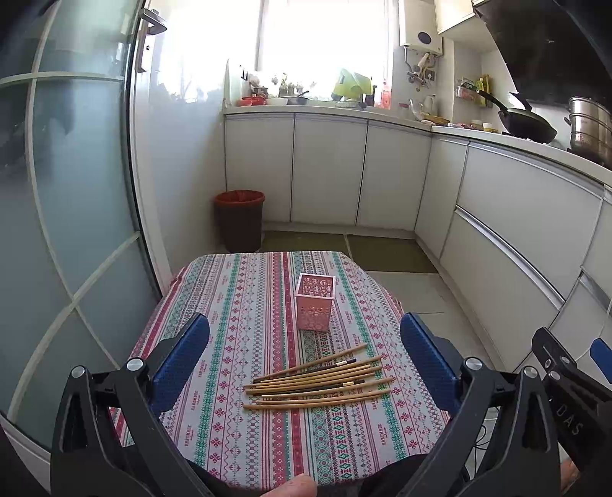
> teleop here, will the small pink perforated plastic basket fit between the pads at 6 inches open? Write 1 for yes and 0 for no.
1
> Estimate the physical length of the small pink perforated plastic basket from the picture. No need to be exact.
5 inches.
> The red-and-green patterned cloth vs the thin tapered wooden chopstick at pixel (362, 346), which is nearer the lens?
The thin tapered wooden chopstick.
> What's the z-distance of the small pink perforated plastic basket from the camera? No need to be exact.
17 inches.
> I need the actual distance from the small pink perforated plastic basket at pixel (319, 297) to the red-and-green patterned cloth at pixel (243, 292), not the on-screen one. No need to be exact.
10 inches.
